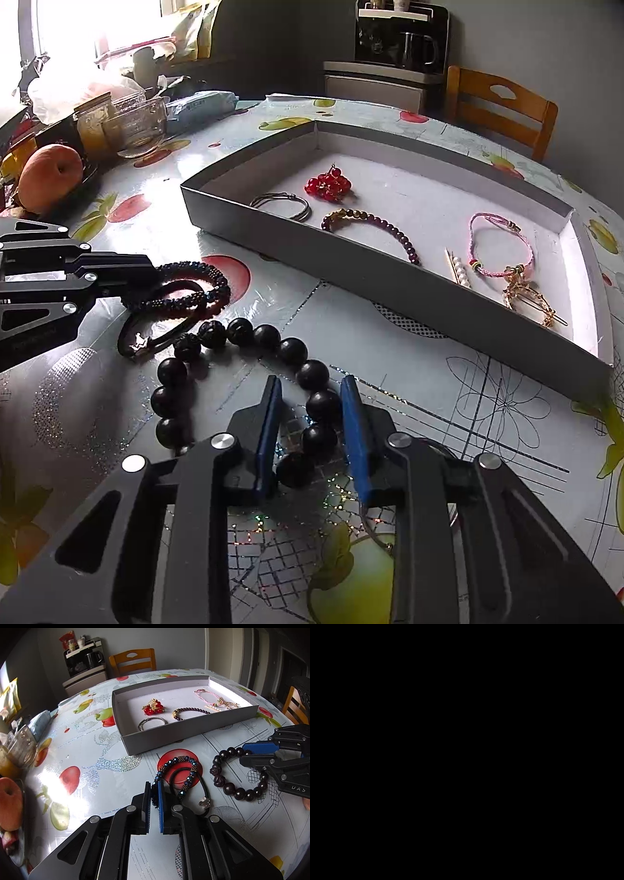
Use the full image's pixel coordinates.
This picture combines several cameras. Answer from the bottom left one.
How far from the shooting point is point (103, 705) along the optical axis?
28.5 cm

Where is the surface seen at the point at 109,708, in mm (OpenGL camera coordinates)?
(-114, 117, -265)

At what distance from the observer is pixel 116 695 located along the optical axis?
0.257 meters

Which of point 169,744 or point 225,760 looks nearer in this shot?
point 225,760

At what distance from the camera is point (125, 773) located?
0.486 ft

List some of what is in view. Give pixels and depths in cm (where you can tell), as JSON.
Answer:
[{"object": "black cord bracelet", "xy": [203, 784]}, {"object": "grey tray", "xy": [174, 738], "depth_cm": 16.3}, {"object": "blue beaded bracelet", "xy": [186, 763]}]

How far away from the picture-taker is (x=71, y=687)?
0.696m

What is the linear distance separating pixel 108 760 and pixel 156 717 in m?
0.111

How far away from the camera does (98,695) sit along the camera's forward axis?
1.147 feet

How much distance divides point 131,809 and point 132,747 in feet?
0.279

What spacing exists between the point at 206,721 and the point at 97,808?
7.23 inches

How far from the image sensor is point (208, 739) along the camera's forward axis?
17.0 cm

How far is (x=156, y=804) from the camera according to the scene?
118mm

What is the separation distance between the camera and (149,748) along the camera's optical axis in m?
0.161

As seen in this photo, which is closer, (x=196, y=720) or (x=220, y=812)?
(x=220, y=812)

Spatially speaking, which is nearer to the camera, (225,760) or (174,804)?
(174,804)

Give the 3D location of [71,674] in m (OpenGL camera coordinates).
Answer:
(-0.893, 0.863, -0.801)

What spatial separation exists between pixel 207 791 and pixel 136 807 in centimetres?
7.9
